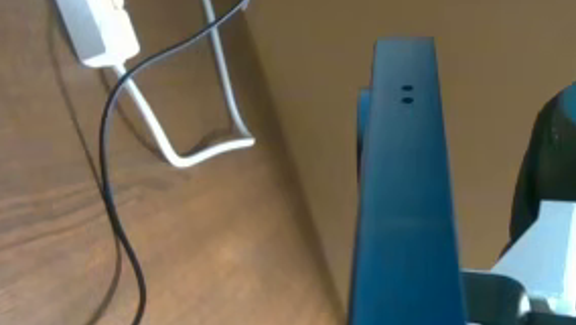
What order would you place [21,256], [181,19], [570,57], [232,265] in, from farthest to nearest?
[570,57] > [181,19] > [232,265] > [21,256]

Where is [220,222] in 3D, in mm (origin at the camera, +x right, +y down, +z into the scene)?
(-64, 60, 667)

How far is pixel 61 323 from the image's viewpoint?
1.356ft

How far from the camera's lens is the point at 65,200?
1.499 ft

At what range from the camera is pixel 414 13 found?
2.888 feet

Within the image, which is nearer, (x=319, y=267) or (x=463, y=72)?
(x=463, y=72)

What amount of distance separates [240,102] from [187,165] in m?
0.220

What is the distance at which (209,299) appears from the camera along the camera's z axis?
1.962ft

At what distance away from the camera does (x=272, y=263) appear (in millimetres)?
769

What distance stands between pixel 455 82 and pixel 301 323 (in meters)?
0.377

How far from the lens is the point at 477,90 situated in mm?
869

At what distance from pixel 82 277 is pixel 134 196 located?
0.105 meters

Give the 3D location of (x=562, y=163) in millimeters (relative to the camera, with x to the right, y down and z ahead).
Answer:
(96, 0, 219)

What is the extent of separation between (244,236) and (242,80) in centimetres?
23.4

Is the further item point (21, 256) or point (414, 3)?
point (414, 3)

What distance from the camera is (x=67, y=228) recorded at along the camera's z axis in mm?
450

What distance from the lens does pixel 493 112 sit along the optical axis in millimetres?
867

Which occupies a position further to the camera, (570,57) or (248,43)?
(248,43)

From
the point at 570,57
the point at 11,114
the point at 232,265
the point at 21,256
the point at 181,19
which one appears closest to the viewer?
the point at 21,256

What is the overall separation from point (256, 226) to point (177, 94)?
0.176 metres

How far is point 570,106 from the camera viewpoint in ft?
0.731

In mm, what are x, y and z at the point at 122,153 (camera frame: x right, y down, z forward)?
(-123, -6, 539)

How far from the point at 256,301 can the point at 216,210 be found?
0.351 ft
